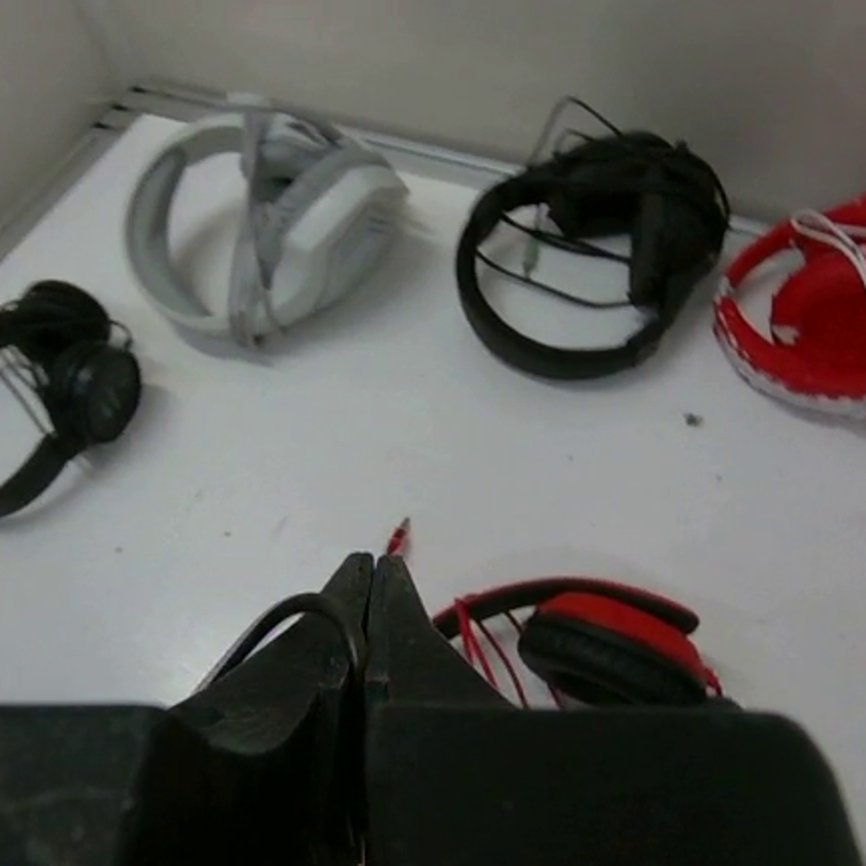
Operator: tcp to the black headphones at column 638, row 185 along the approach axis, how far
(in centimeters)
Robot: 37.6 centimeters.
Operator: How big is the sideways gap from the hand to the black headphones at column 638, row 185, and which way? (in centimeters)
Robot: 15.0 centimeters right.
